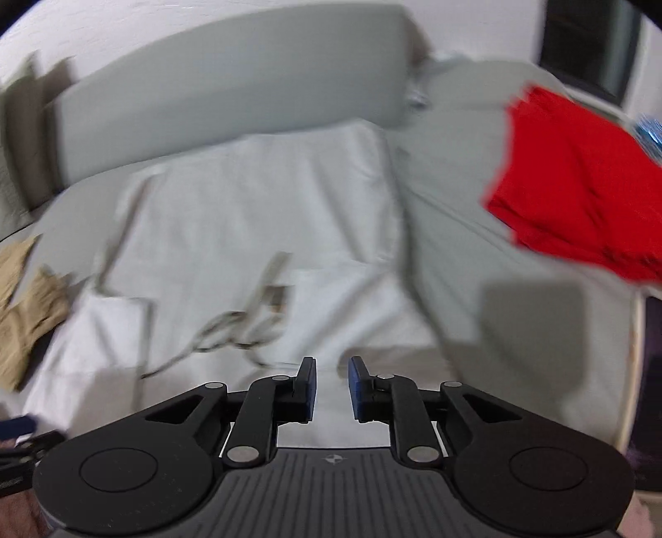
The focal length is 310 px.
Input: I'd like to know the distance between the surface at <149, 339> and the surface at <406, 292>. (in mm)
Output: Around 213 millimeters.
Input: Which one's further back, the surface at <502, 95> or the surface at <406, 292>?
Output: That's the surface at <502, 95>.
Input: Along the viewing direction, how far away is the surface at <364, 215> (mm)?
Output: Somewhere near 305 millimeters.
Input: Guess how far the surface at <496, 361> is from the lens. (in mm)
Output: Close to 190 millimeters.
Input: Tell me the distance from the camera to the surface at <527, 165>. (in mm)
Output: Close to 212 millimeters.
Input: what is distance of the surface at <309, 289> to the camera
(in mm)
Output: Maybe 241 millimeters.
